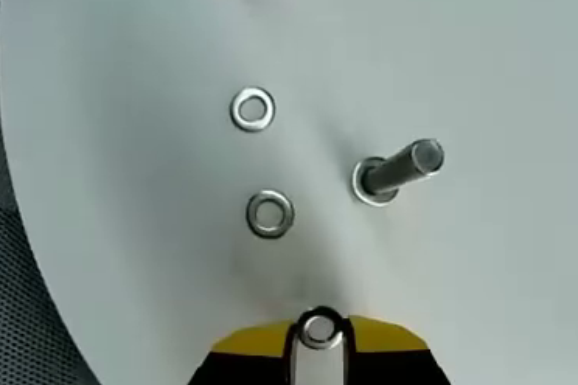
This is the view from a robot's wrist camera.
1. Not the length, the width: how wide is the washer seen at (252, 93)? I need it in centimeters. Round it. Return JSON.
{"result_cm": 2}
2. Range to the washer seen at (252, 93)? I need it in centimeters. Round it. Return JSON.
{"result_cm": 14}
